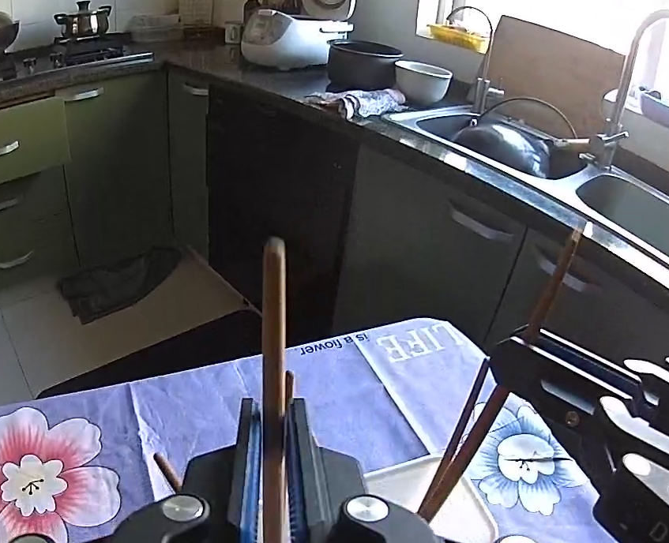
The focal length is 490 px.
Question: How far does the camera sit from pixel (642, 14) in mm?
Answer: 974

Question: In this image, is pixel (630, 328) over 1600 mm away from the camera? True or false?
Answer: False

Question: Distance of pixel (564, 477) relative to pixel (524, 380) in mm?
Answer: 350

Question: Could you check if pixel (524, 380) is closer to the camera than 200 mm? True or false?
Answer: True

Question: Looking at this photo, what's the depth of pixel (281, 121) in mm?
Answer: 1140

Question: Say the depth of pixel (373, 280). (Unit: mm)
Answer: 1098

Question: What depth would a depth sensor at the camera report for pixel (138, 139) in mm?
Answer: 1526

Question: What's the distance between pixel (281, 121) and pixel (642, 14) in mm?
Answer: 1036

